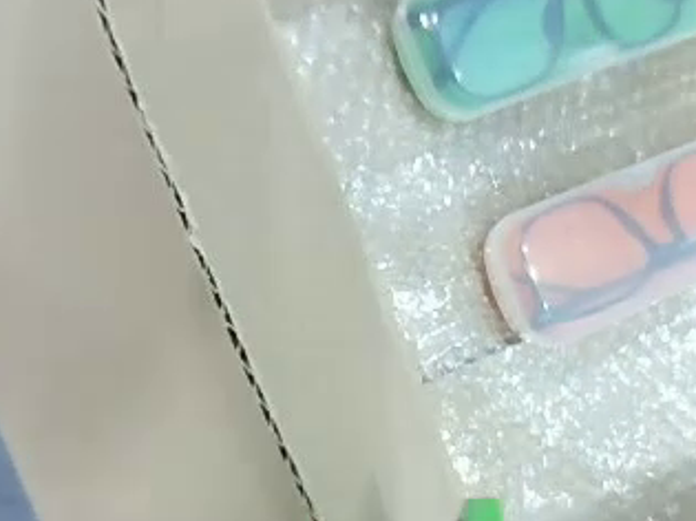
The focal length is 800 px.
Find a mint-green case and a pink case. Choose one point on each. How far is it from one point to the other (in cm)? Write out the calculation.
Mint-green case: at (562, 12), depth ≈ 32.6 cm
Pink case: at (648, 235), depth ≈ 35.9 cm
Offset across the image ≈ 10.5 cm
Depth offset = 35.9 - 32.6 = 3.3 cm
Total distance = √(offset across the image² + depth offset²) = √(10.5² + 3.3²) = 11.0 cm
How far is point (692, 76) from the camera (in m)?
0.370
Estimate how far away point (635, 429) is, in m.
0.382
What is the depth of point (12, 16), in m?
0.297
